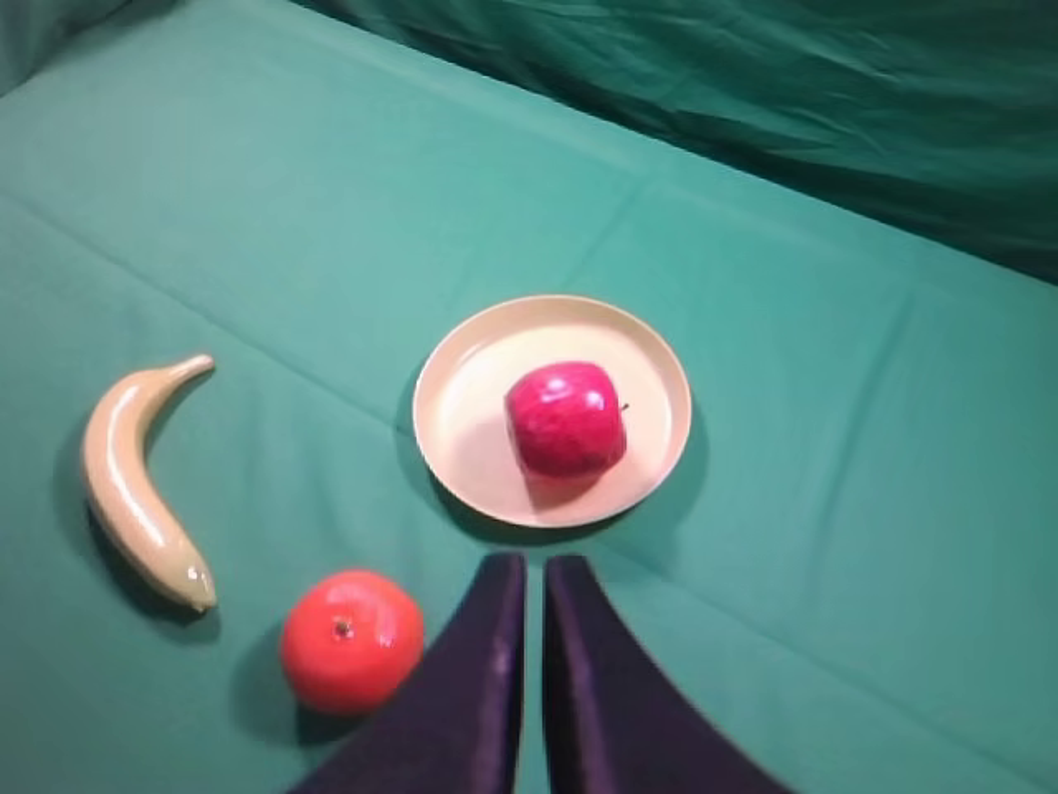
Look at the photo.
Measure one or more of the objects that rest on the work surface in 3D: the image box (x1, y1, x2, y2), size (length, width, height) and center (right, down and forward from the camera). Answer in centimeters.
1. yellow banana: [83, 354, 217, 612]; [18.0, 7.2, 3.9]; [-23.6, 5.4, 52.6] cm

